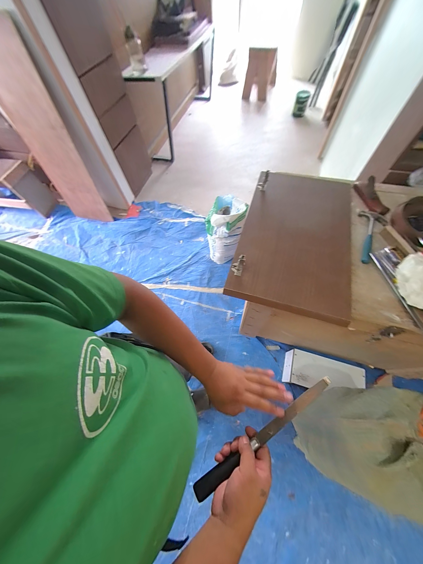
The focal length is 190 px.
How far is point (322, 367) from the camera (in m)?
1.032
